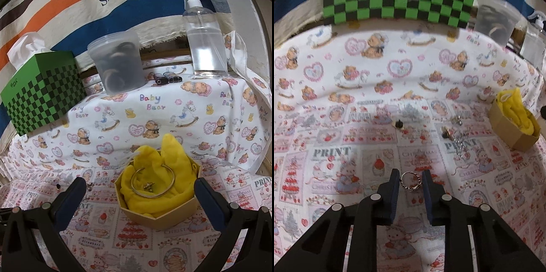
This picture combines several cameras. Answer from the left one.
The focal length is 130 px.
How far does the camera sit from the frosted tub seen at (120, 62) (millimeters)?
182 millimeters
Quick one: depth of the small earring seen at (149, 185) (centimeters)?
18.6 centimeters
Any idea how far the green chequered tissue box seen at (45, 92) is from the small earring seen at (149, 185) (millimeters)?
233 millimeters
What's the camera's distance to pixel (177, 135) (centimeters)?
22.1 centimeters
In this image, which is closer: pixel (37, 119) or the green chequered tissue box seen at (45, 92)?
The green chequered tissue box seen at (45, 92)
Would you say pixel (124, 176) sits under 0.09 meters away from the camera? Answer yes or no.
No
